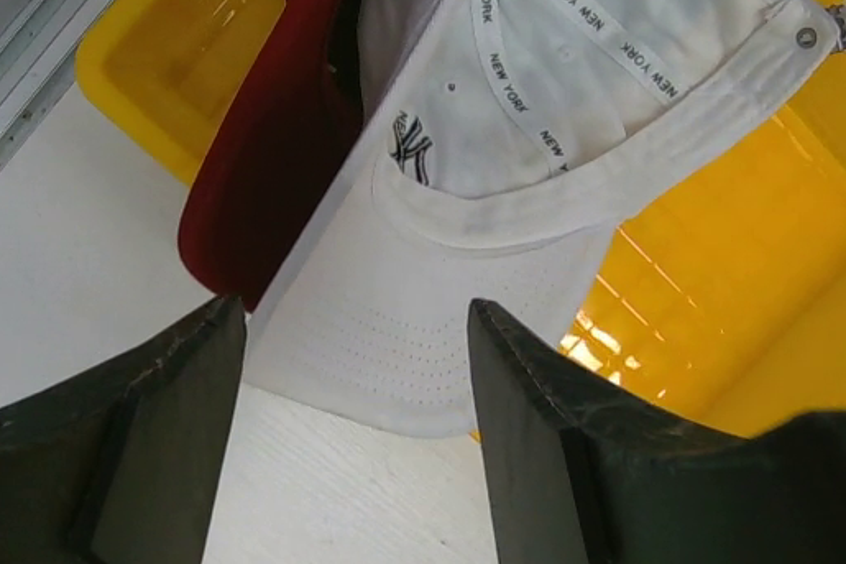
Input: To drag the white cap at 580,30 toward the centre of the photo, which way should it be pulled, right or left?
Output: left
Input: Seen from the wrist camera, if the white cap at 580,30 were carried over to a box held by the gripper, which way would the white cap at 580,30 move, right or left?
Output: left
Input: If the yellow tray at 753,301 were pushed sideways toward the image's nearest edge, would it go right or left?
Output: right
